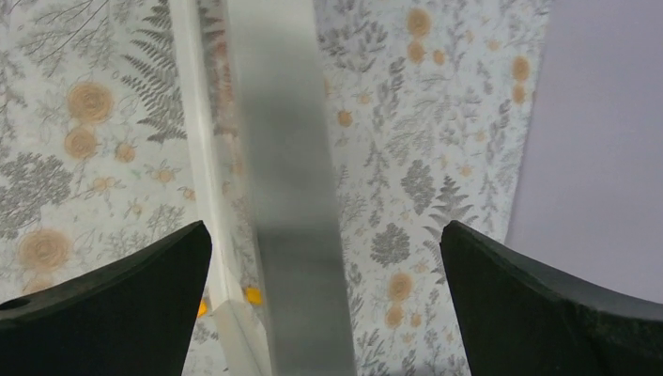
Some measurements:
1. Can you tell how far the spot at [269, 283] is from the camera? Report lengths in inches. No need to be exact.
About 5 in.
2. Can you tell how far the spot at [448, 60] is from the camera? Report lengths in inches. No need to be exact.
About 23 in.
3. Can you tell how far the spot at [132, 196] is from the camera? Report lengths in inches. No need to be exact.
About 16 in.
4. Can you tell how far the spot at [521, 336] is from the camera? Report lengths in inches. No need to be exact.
About 3 in.
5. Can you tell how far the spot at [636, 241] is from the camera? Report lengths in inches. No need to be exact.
About 19 in.
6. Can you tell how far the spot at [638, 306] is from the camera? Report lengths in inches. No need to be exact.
About 3 in.
